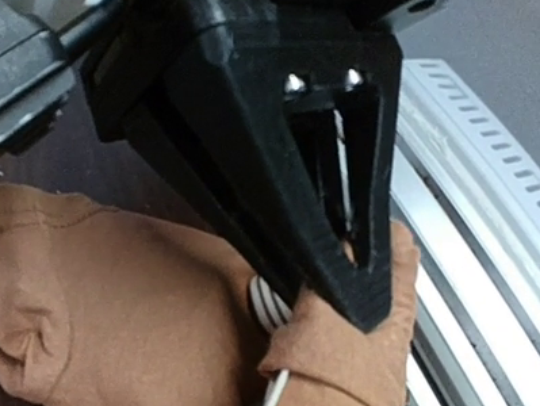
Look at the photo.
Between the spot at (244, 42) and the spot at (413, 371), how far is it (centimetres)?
13.2 centimetres

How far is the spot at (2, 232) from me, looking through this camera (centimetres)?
11.7 centimetres

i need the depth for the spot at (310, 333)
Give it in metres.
0.101 metres

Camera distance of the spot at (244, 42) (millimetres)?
85 millimetres

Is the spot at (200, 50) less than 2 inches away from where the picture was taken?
No

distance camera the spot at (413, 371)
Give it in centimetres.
15.7 centimetres

